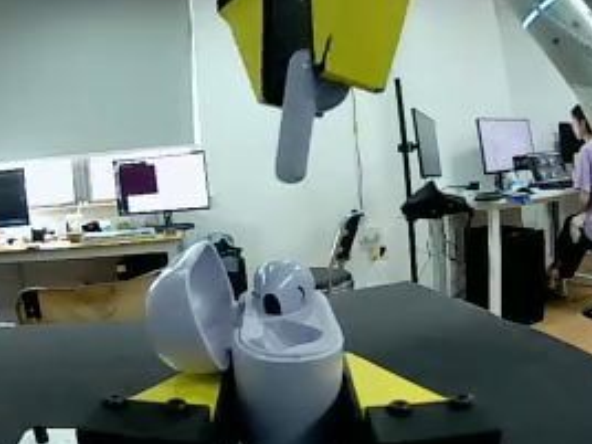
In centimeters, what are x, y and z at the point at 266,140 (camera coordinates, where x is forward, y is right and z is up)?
(282.0, -18.3, 50.0)

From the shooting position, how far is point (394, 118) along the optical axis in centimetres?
297.4

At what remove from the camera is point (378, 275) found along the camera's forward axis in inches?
118.76

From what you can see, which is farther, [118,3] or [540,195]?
[118,3]

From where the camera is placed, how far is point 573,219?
2.28 m

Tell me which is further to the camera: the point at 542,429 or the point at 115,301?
the point at 115,301

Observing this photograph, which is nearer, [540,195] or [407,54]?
[540,195]

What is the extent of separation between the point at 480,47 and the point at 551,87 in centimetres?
74.1

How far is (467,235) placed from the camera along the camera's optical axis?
2.62 m

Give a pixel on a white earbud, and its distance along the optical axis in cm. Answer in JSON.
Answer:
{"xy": [286, 290], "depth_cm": 11.4}

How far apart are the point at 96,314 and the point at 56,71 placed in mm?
1984

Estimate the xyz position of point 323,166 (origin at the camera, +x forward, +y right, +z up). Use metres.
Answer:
(2.899, 0.173, 0.345)

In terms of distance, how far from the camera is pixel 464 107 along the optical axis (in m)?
3.02

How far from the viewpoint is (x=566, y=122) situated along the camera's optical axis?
10.537 ft

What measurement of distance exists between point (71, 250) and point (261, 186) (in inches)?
48.28

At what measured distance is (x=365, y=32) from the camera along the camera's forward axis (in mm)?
94

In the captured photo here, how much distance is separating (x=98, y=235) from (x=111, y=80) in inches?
39.49

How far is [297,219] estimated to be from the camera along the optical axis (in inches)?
113.51
